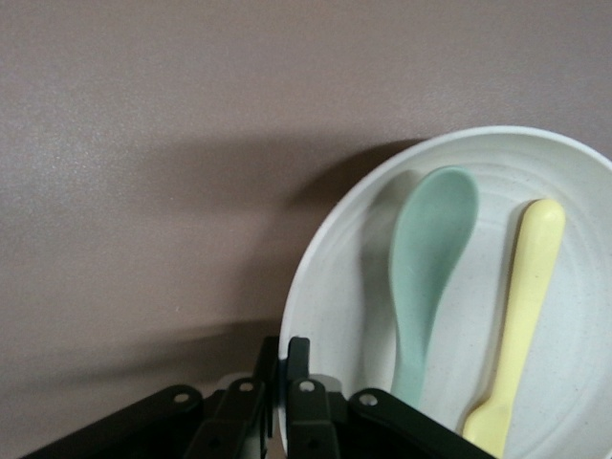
Say how far the point at column 525, row 316 is from the spoon at column 430, row 259. I need it in centimetres. Don't use digits. Answer: six centimetres
Depth of the point at column 525, row 316 from the viewer (centimetres)? Don't use digits. Answer: eighteen centimetres
What depth does the camera see the plate at column 335, row 288 at (centimetres)? Don't use digits. Answer: sixteen centimetres
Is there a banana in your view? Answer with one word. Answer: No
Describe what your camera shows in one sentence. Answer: My black gripper is at the rim of a white plate that holds a pale green spoon and a yellow utensil, on a plain brownish-grey surface.
